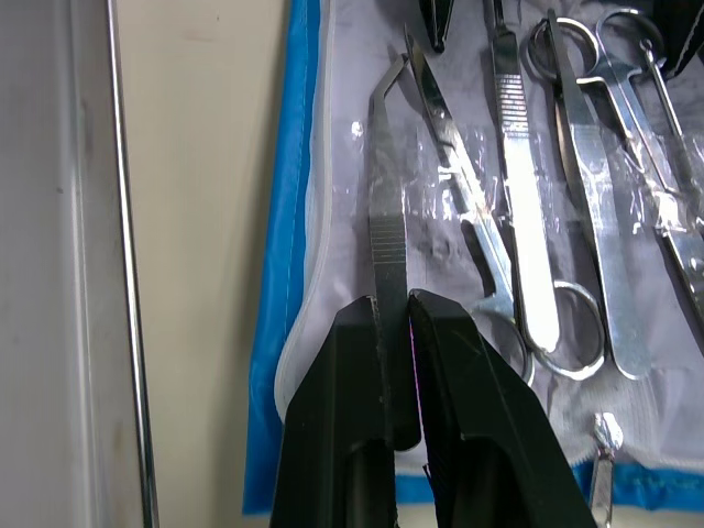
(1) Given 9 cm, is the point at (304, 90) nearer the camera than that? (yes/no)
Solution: no
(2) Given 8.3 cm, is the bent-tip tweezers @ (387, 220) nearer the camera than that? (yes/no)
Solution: no
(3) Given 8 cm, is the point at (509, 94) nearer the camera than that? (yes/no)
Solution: no
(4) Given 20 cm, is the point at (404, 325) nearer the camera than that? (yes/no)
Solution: yes
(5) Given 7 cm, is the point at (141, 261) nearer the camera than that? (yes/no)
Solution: no
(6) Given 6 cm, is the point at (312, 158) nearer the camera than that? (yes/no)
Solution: no
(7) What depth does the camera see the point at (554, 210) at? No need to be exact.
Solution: about 12 cm
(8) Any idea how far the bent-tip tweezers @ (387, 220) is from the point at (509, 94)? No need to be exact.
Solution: about 6 cm
